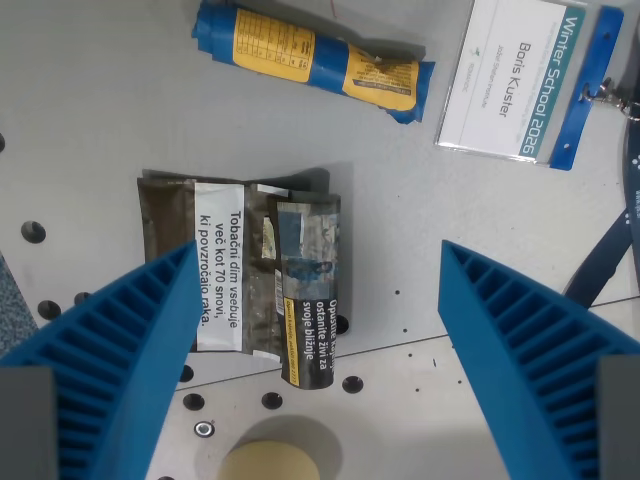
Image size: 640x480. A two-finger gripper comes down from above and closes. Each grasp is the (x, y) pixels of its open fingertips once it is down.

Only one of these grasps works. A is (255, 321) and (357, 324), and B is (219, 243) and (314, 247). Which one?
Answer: A

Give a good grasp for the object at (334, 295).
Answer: [[258, 280], [350, 283]]

